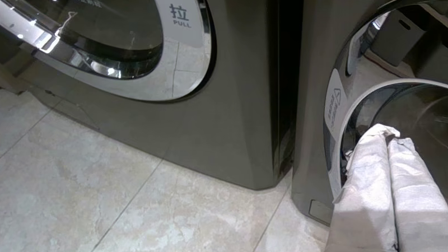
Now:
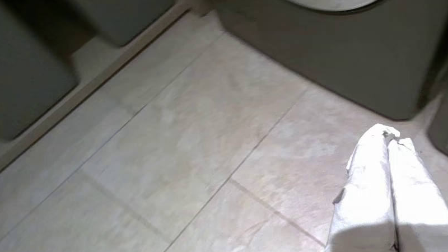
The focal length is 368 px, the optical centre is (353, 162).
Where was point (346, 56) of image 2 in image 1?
[185, 137]
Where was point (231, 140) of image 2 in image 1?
[64, 242]
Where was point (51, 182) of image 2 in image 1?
out of view
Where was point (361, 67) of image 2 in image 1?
[204, 146]
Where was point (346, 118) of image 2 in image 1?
[204, 194]
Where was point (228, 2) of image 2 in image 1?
[40, 84]
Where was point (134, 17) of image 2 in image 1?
out of view
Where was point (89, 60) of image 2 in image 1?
out of view
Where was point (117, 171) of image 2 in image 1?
out of view
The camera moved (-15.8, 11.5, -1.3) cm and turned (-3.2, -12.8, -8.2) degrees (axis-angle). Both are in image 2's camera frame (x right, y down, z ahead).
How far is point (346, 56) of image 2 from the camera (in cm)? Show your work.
Match in image 1: (185, 137)
Lens distortion: small
Without the rotation = (185, 137) rotated by (3.2, 12.8, 8.2) degrees = (282, 102)
Disparity in x = 282 - 346 = -64 px
Pixels from centre = 282 - 353 = -71 px
Depth = (focal length × move right - pixels from centre × move ahead) / disparity = (368 × (-15.8) - (-71) × (-1.3)) / (-64) = (-5814.4 - 92.3) / (-64) = -5906.7 / (-64) = 92.3 cm
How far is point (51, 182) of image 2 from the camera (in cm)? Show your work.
Match in image 1: out of view, so can't triangulate
Depth by eye ≈ 97.8 cm
